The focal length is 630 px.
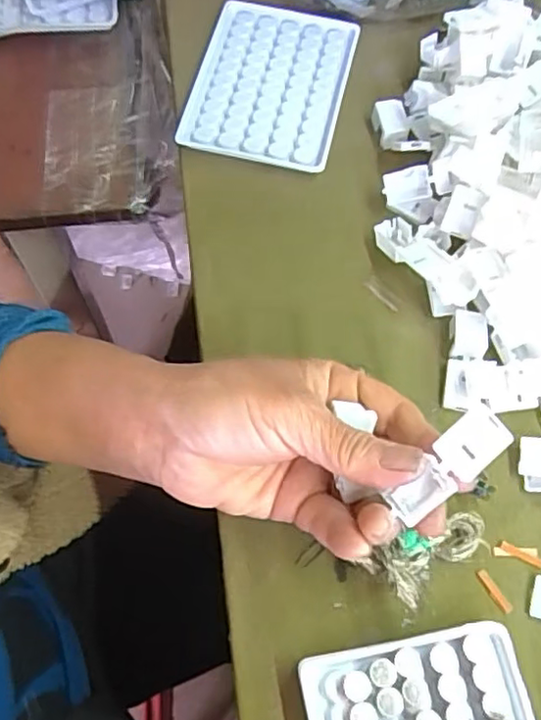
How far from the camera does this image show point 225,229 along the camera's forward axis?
14.86 inches

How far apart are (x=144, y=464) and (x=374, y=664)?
0.132 meters

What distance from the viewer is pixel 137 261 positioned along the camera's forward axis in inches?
45.92

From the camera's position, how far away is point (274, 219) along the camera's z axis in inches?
15.21

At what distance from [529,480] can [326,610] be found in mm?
121

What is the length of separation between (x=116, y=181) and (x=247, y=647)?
1.032ft

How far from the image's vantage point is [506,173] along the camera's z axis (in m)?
0.368

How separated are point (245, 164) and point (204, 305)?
0.335 ft

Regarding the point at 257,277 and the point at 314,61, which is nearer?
the point at 257,277

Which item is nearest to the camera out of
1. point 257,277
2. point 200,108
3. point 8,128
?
point 257,277

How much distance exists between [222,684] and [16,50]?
861 millimetres

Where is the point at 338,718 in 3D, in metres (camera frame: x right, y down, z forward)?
(0.029, 0.153, 0.265)

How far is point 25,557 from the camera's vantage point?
1.304ft

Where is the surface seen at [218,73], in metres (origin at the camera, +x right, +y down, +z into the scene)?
(-0.035, -0.185, 0.419)

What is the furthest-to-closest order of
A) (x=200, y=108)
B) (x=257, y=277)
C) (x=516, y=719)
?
(x=200, y=108), (x=257, y=277), (x=516, y=719)

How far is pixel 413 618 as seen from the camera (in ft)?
0.973

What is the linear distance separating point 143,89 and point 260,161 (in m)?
0.136

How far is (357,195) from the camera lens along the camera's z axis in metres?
0.390

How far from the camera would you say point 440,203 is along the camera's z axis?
1.233 feet

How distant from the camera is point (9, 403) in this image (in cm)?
30.2

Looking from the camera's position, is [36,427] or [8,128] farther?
[8,128]

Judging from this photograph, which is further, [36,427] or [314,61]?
[314,61]

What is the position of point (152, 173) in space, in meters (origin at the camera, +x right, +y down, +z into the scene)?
(-0.084, -0.131, 0.450)
